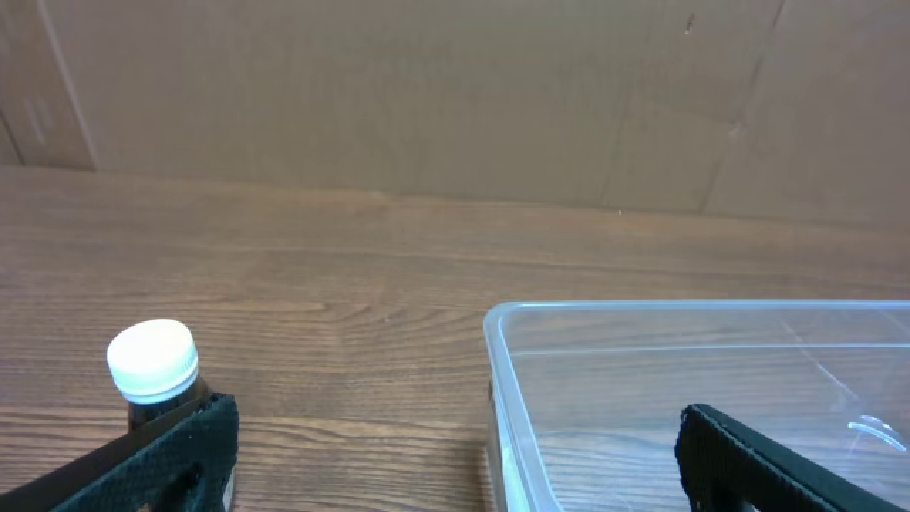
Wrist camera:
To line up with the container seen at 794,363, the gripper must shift right.
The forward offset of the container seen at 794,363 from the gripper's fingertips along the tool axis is 17.0 cm.
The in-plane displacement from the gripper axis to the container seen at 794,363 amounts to 22.3 cm to the right and 12.3 cm down.
